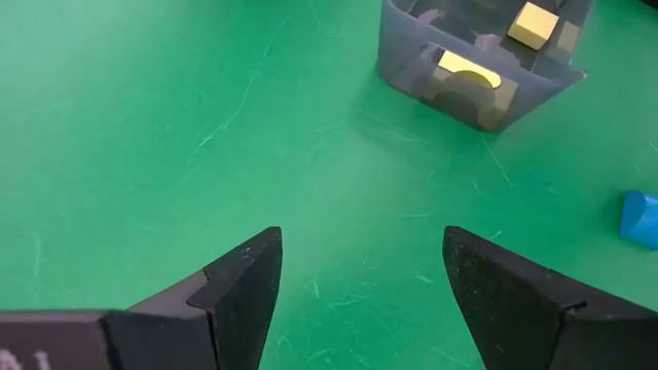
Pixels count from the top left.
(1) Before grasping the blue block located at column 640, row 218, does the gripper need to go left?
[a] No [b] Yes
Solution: [a] No
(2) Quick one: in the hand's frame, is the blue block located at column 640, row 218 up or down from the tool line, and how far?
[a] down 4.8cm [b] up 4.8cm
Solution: [a] down 4.8cm
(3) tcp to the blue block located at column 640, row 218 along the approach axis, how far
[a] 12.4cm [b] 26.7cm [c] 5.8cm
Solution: [a] 12.4cm
